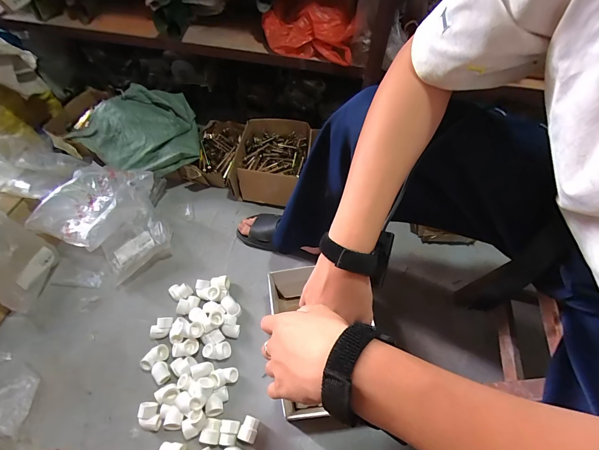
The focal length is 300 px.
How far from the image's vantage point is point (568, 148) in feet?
0.806

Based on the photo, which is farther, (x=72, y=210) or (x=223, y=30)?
(x=223, y=30)

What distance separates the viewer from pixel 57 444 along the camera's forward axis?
0.590 m

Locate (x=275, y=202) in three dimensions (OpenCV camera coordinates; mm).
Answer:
(-72, -66, 893)

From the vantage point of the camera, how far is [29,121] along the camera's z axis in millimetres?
926

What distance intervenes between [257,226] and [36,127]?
78.7 centimetres

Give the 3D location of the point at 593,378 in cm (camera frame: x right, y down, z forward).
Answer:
(26.3, 13.7, 27.0)

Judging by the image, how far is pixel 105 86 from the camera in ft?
3.494

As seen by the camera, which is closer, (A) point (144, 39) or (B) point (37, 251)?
(B) point (37, 251)

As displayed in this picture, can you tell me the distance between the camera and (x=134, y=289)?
74.7cm

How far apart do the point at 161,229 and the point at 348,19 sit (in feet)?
2.383

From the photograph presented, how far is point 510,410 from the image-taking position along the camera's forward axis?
18.1cm

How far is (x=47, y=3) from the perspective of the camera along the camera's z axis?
32.26 inches

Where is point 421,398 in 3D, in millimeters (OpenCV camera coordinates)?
(76, 108, 189)

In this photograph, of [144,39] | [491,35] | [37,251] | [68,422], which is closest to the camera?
[491,35]

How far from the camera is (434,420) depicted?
0.600 ft

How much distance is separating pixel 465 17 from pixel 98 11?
1.023 m

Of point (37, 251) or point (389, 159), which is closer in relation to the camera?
point (389, 159)

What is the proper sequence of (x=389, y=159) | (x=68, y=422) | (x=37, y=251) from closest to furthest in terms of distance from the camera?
(x=389, y=159) < (x=68, y=422) < (x=37, y=251)

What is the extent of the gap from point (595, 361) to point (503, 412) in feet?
0.643

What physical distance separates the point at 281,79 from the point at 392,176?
71.7cm

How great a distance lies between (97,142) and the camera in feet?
2.715

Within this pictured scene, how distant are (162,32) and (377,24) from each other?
53.6cm
